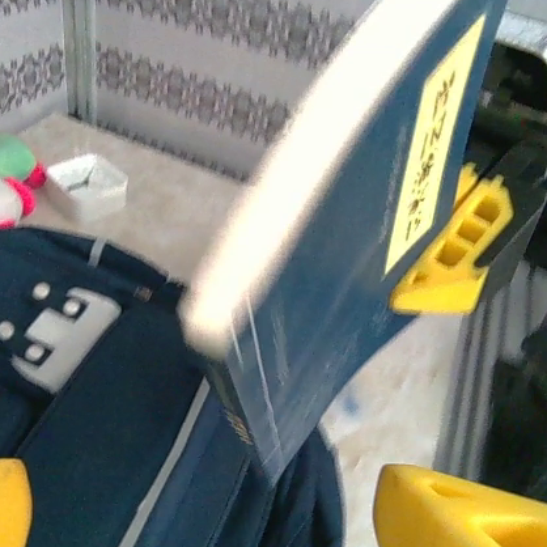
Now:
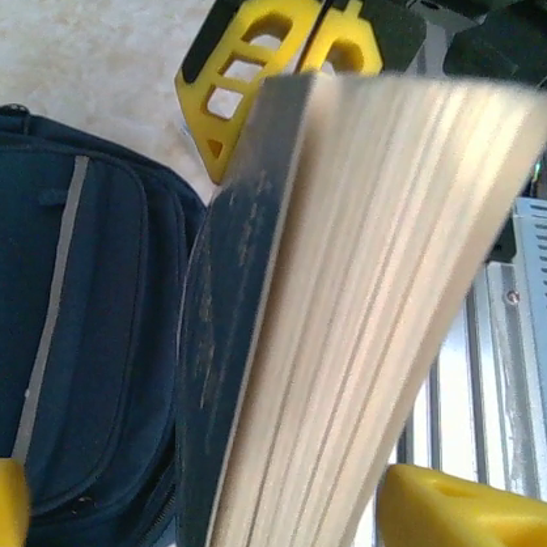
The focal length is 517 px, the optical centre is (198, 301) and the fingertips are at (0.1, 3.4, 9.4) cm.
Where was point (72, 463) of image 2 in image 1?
out of view
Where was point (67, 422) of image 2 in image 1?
[163, 543]
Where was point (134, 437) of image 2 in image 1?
out of view
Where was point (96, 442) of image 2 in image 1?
out of view
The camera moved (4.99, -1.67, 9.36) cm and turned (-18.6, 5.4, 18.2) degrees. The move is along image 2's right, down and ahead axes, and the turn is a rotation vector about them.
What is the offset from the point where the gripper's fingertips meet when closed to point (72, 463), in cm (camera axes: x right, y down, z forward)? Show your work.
Match in image 1: out of view, so can't triangulate
Depth: about 28.4 cm
Right of the camera = (x - centre x) * depth / focal length = (72 - 198) * 28.4 / 517 = -6.9 cm
Down from the camera = (y - centre y) * depth / focal length = (463 - 301) * 28.4 / 517 = 8.9 cm
Offset = (right, down, depth) - fingertips = (-6.9, 8.9, 28.4) - (0.1, 3.4, 9.4) = (-7.0, 5.5, 19.0) cm
Is that point where the fingertips would close? no
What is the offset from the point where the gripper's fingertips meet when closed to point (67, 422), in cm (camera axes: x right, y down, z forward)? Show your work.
Match in image 1: (163, 543)
Lens distortion: small
With the camera's turn undone = (163, 543) rotated by (18.6, -5.4, -18.2) degrees = (165, 369)
Disparity in x = 165 - 67 = 98 px
Pixels from centre = 165 - 198 = -33 px
Depth = (focal length * move right - pixels from centre * move ahead) / disparity = (517 * 4.99 - (-33) * 9.36) / 98 = (2579.83 - (-308.88)) / 98 = 2888.71 / 98 = 29.5 cm
Right of the camera = (x - centre x) * depth / focal length = (67 - 198) * 29.5 / 517 = -7.5 cm
Down from the camera = (y - centre y) * depth / focal length = (422 - 301) * 29.5 / 517 = 6.9 cm
Offset = (right, down, depth) - fingertips = (-7.5, 6.9, 29.5) - (0.1, 3.4, 9.4) = (-7.6, 3.5, 20.1) cm
Is that point where the fingertips would close? no
